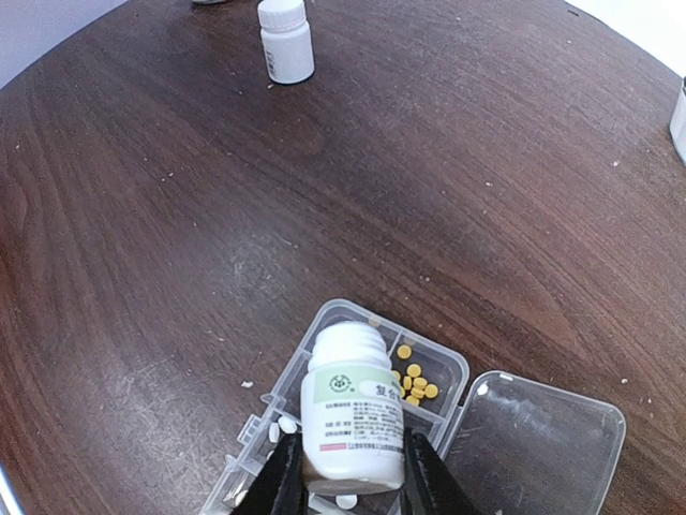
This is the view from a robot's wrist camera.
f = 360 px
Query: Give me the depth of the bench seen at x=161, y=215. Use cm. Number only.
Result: 18.5
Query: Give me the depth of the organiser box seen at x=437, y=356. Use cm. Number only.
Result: 14.0
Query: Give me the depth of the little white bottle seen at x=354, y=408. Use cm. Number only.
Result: 8.4
